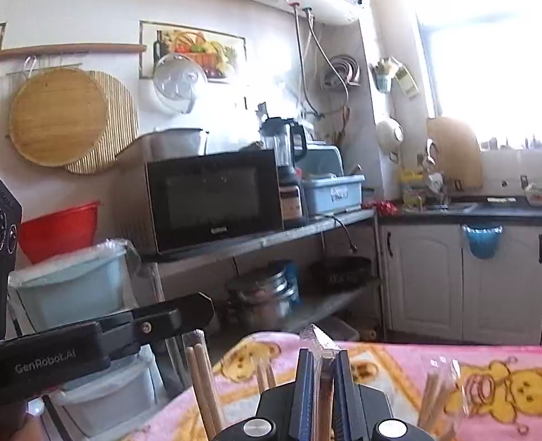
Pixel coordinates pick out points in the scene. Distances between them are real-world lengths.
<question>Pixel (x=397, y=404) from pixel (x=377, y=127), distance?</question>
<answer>Best guess: 1713mm.</answer>
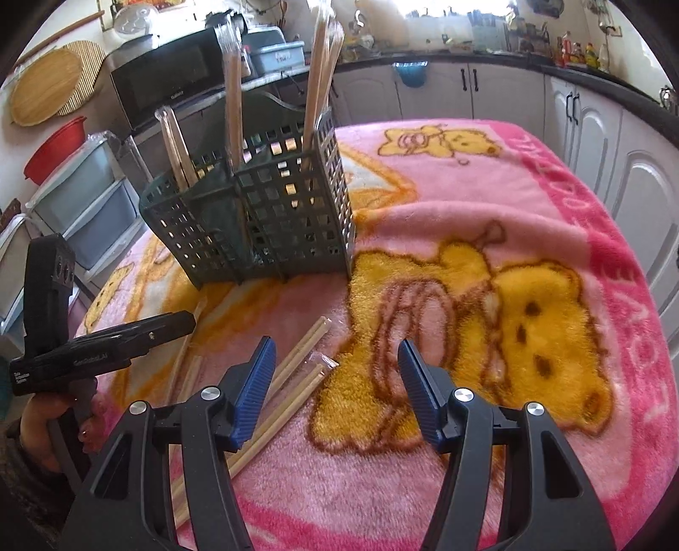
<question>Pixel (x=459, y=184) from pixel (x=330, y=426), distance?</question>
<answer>Best guess: 280mm.</answer>
